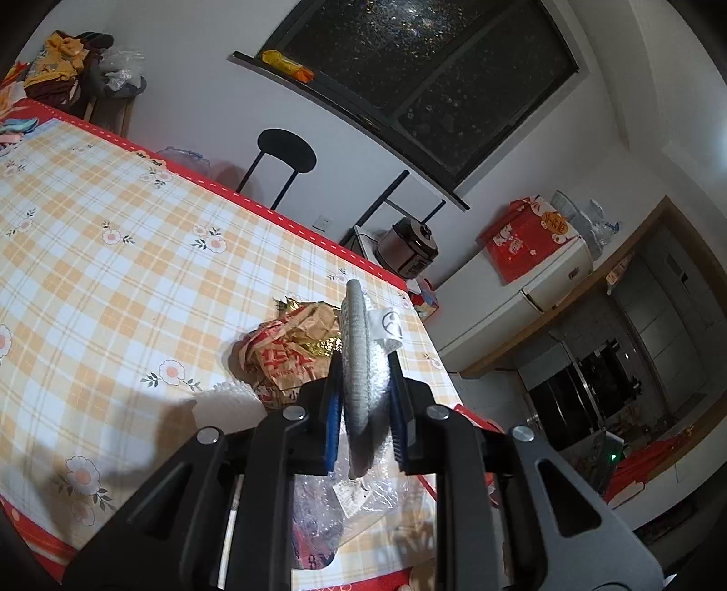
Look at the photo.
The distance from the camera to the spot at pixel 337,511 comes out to 0.211 m.
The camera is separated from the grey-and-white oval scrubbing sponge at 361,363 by 0.097 m.
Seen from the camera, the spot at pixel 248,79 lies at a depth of 0.847 m.
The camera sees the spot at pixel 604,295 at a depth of 2.667 m.
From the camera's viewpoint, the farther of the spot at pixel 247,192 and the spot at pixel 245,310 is the spot at pixel 247,192.
